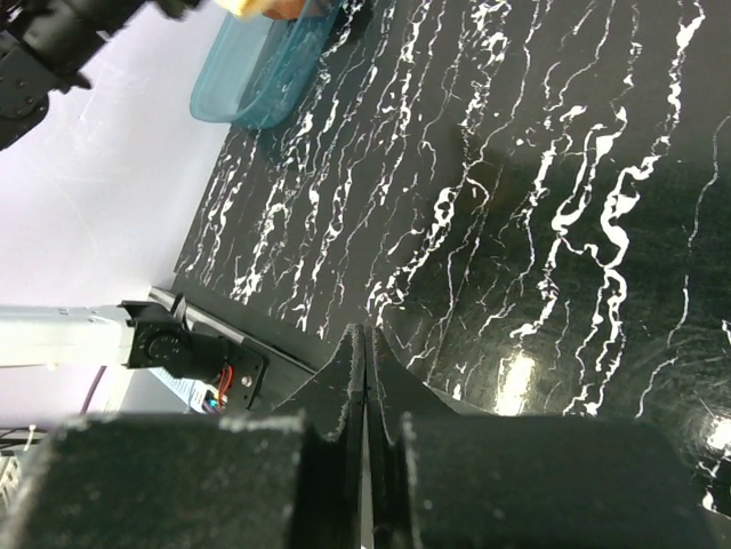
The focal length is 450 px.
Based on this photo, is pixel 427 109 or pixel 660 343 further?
pixel 427 109

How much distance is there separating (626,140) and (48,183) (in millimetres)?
802

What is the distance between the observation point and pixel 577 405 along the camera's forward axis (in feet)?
1.128

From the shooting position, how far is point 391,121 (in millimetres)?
570

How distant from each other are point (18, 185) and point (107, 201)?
4.87 inches

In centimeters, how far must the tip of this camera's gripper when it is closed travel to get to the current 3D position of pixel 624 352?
27.0

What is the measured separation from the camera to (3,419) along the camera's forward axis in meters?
0.725

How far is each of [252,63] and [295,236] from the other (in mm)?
444

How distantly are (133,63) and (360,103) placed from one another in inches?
16.81

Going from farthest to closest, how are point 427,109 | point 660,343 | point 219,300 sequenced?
point 219,300 > point 427,109 > point 660,343

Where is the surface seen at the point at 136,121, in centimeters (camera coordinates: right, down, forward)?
(-40.7, -27.4, 77.2)

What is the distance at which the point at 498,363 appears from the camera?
1.288 feet

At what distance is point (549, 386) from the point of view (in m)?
0.361

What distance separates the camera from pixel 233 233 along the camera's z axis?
28.72 inches

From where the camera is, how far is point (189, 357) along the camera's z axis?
0.570 m

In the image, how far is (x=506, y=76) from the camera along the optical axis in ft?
1.565

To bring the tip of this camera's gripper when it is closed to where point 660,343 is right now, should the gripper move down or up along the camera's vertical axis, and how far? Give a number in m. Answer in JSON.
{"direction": "down", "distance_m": 0.027}

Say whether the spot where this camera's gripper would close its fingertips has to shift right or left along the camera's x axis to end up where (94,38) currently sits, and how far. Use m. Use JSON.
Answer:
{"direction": "left", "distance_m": 0.238}

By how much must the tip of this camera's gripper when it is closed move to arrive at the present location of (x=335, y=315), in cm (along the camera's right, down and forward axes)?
(-4.0, 2.3, 38.5)

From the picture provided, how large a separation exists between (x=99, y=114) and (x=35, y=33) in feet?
1.363

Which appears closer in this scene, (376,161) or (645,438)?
(645,438)

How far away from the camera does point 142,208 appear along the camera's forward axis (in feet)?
2.654

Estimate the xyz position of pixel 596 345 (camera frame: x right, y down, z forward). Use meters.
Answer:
(0.177, 0.052, 0.348)

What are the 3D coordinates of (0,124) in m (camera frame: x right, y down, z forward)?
(-0.304, -0.128, 0.364)

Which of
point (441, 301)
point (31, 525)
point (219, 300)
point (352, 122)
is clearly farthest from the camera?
point (219, 300)

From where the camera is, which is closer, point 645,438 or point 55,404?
point 645,438

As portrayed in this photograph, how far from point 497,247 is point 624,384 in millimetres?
160
